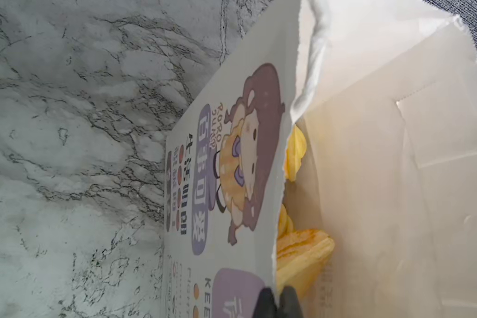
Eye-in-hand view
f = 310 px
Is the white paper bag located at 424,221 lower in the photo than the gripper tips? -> No.
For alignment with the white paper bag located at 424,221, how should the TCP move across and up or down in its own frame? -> It's 3.4 inches right and 1.2 inches down.
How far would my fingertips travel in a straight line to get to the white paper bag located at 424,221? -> It measures 4.5 inches.
